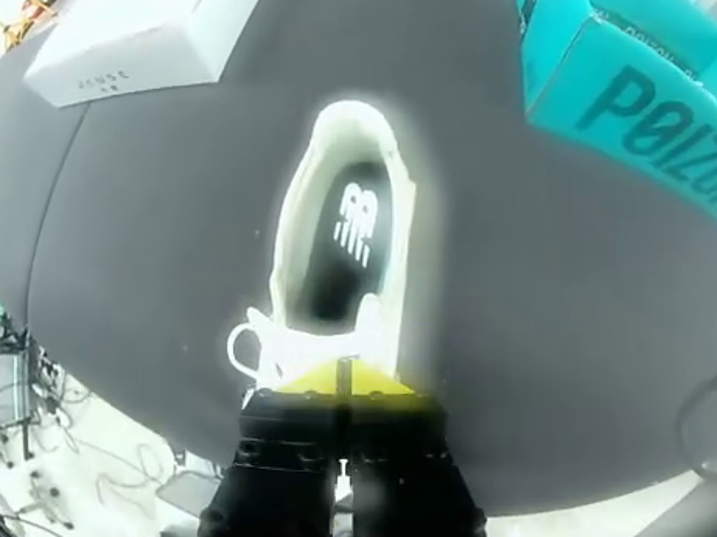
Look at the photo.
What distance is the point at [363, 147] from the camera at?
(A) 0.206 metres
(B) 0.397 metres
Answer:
A
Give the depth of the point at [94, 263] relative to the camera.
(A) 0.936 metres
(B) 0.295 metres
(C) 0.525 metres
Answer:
B
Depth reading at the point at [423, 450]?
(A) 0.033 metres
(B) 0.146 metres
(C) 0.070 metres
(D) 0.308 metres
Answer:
C
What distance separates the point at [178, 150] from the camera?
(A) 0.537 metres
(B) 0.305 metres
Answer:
B
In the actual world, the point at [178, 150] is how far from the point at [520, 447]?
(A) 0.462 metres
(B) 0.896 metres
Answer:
A
